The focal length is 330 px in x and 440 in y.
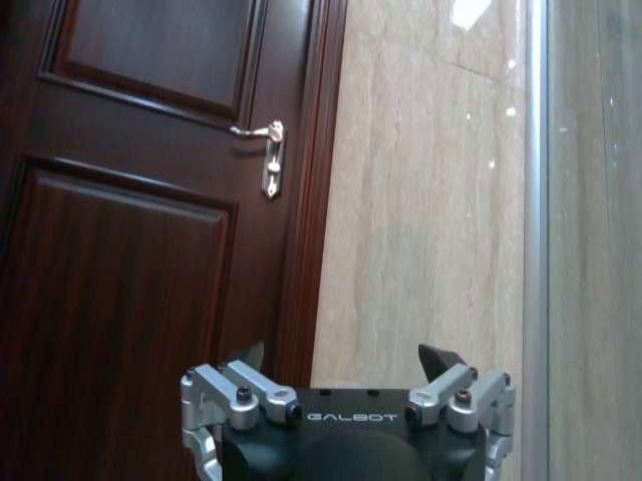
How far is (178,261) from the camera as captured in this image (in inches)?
28.24

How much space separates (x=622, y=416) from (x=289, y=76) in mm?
1028

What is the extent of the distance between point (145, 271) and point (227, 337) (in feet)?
0.667

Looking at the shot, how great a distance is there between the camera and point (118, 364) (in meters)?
0.668

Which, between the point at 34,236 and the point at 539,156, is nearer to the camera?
the point at 34,236

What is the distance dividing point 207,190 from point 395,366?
0.511m

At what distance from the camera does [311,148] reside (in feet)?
2.297

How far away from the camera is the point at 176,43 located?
780mm

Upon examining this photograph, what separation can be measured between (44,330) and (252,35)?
668mm

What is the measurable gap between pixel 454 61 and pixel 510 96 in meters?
0.168

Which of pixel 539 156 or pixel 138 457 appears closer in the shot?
pixel 138 457

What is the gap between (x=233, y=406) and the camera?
0.436ft

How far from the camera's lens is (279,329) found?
0.660 metres

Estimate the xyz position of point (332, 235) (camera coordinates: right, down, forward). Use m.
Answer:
(0.015, -0.013, 0.696)

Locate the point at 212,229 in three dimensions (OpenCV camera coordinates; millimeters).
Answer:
(-257, -24, 742)

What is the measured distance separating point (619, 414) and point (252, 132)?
102.3 centimetres

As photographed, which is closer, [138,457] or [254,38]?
[138,457]

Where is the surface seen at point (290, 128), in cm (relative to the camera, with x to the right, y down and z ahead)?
(-8.7, -21.5, 81.4)

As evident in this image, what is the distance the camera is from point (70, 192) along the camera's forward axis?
2.253 ft

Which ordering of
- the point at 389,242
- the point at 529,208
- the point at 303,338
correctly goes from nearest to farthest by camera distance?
the point at 303,338
the point at 389,242
the point at 529,208

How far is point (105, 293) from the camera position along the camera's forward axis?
679 millimetres

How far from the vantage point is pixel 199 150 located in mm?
758

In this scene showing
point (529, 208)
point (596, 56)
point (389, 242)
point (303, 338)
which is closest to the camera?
point (303, 338)
